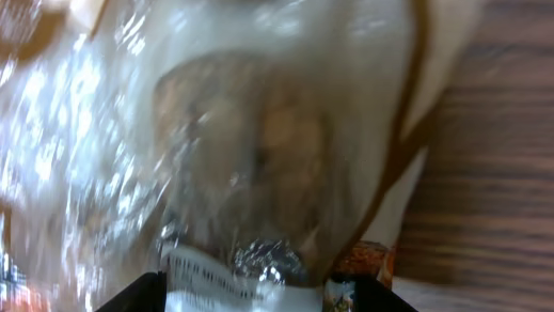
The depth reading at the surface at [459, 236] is 9.7 cm.
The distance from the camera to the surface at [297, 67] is 9.6 cm.
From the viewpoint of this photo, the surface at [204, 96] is 10.0 cm away.
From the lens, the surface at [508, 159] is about 9.0 cm away.
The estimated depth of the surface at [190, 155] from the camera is 10.1 cm.
